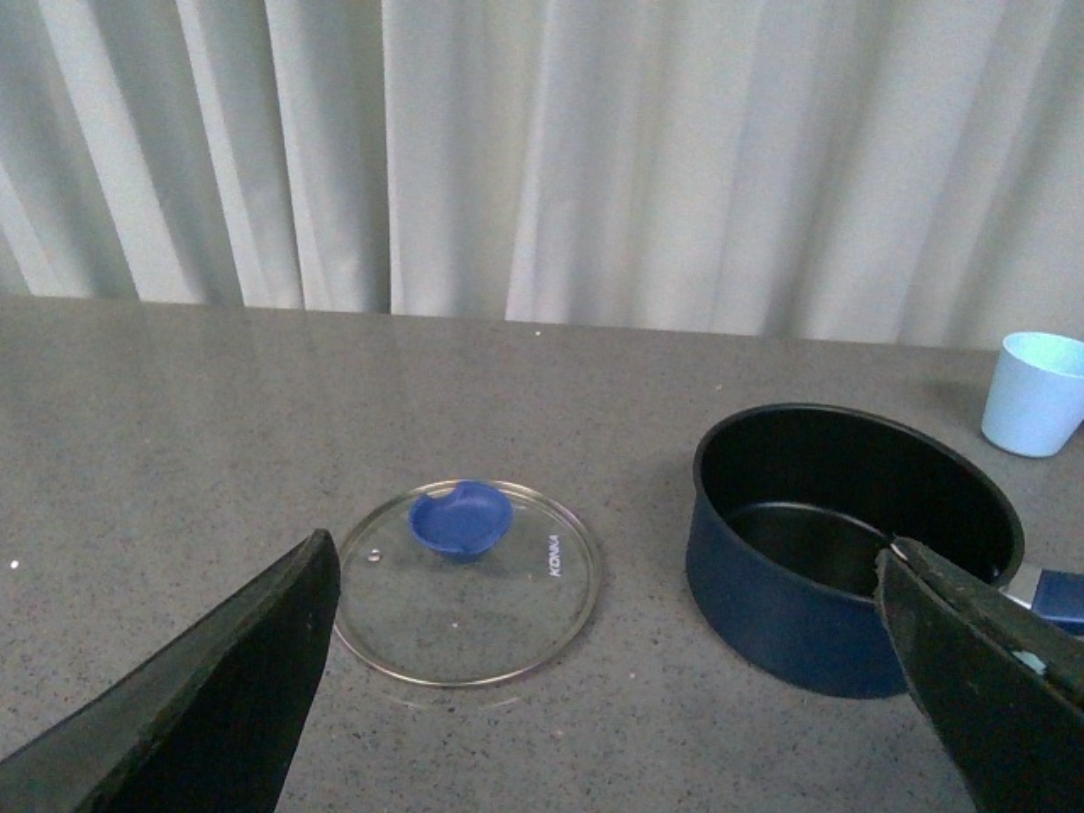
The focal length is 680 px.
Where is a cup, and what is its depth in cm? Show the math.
Position in the image: (1034, 414)
Opposite edges: (1024, 453), (1053, 335)
Size in the image = sqrt((1053 - 1024)^2 + (453 - 335)^2) = 122 px
Real size: about 10.1 cm
Distance = focal length * real size / size in the image = 680 * 10.1 / 122 = 56.3 cm
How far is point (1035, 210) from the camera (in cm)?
63.1
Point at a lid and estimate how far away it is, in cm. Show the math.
Position in the image: (437, 610)
Opposite edges: (467, 481), (467, 685)
Size in the image = 685 - 481 = 204 px
Real size: about 11.7 cm
Distance = focal length * real size / size in the image = 680 * 11.7 / 204 = 39.0 cm
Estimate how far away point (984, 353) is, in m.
0.698
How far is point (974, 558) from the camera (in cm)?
36.7
